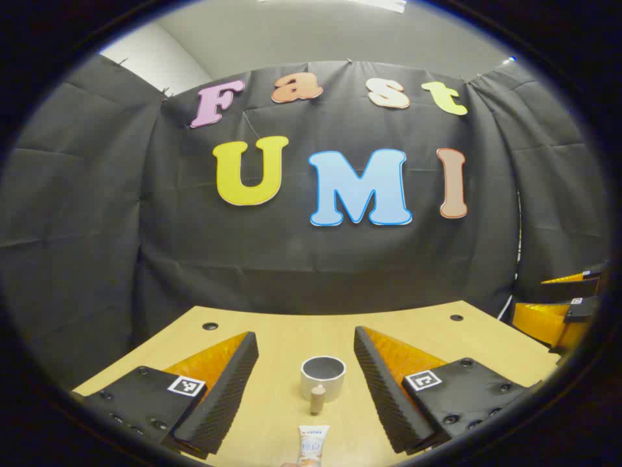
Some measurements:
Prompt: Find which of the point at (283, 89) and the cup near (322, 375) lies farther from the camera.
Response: The point at (283, 89).

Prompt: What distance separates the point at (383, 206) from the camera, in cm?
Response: Depth: 74.9 cm.

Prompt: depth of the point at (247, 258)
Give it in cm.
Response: 79.2 cm from the camera.

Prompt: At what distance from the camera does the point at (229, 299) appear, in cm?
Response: Looks like 80.2 cm.

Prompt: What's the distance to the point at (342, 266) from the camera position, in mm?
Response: The camera is 770 mm from the point at (342, 266).

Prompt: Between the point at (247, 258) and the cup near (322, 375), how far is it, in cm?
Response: Estimated: 58.8 cm.

